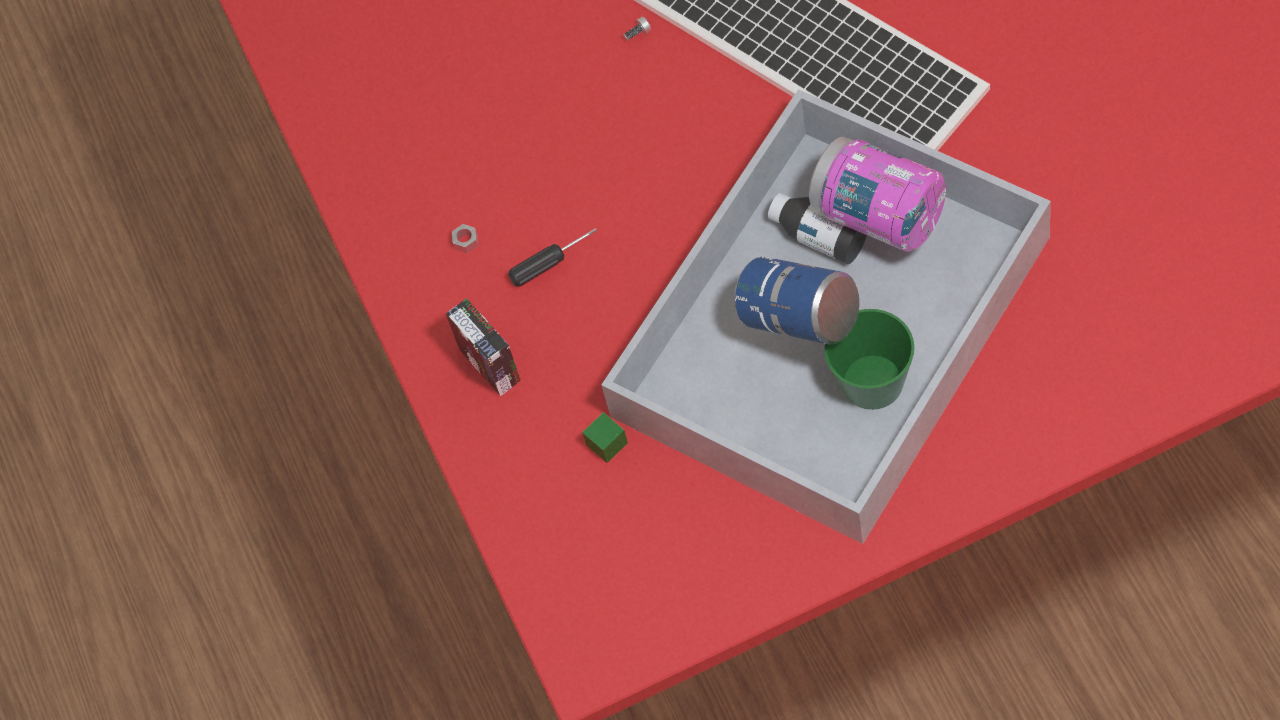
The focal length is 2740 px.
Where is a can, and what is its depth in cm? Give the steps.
Pixel: (797, 300)
Opposite edges: (735, 288), (858, 312)
Size in pixels = √((858 − 735)² + (312 − 288)²) = 125 px
True size ≈ 12.8 cm
Distance from the camera = focal length × true size / size in pixels = 2740 × 12.8 / 125 = 280.6 cm
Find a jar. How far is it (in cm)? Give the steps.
Pixel: (877, 193)
Opposite edges: (816, 167), (938, 218)
Size in pixels = √((938 − 816)² + (218 − 167)²) = 132 px
True size ≈ 13.6 cm
Distance from the camera = focal length × true size / size in pixels = 2740 × 13.6 / 132 = 282.3 cm
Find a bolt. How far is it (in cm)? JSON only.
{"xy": [638, 29], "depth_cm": 305.2}
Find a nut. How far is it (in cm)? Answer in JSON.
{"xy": [462, 232], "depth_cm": 296.4}
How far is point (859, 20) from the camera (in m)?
3.016
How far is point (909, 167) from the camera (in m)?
2.790
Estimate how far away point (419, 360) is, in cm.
290.5
